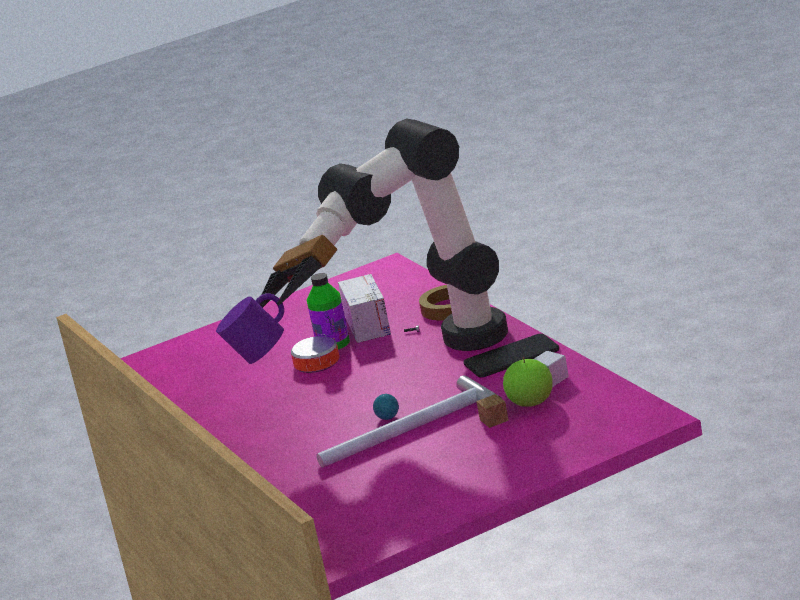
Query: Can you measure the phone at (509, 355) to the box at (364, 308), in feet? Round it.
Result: 1 ft
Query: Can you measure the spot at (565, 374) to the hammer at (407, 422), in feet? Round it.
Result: 1 ft
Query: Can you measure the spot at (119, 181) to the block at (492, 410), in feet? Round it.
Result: 12 ft
